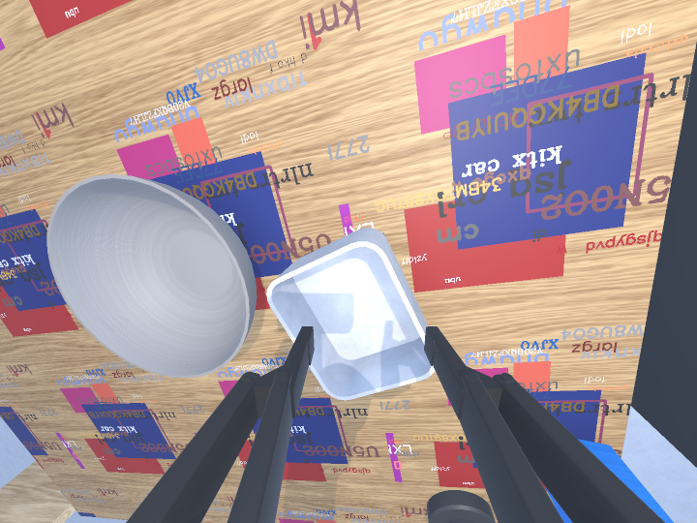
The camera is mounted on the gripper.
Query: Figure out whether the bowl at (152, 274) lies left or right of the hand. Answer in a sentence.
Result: The answer is left.
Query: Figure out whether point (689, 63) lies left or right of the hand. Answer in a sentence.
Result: The answer is right.
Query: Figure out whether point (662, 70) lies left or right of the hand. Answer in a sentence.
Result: The answer is right.
